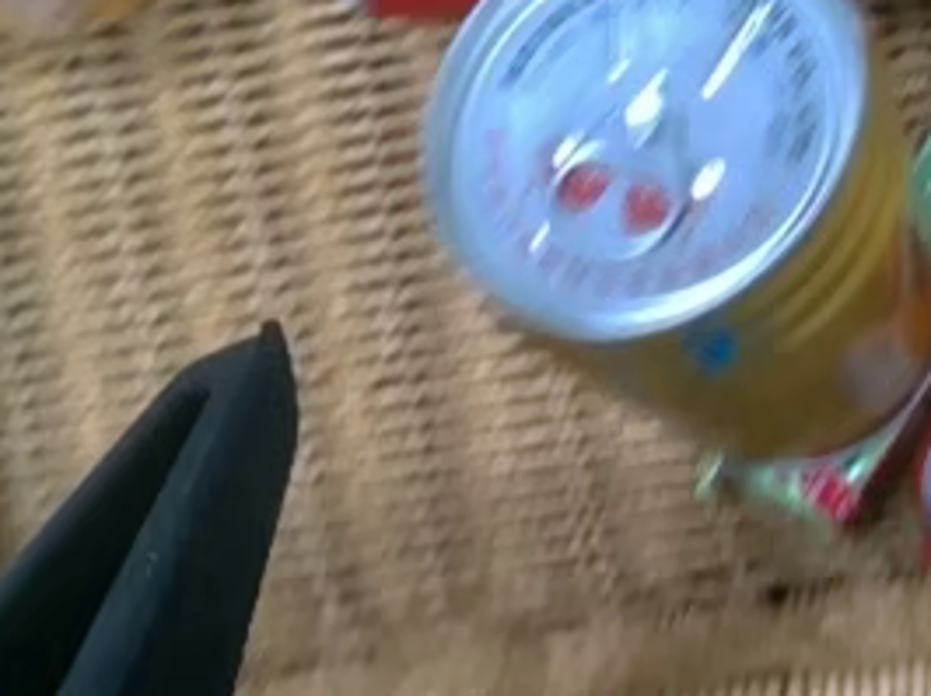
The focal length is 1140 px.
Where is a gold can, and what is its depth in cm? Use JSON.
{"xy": [663, 127], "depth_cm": 14.7}
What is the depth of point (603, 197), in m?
0.147
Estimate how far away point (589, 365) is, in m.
0.152
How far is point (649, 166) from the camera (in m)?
0.146
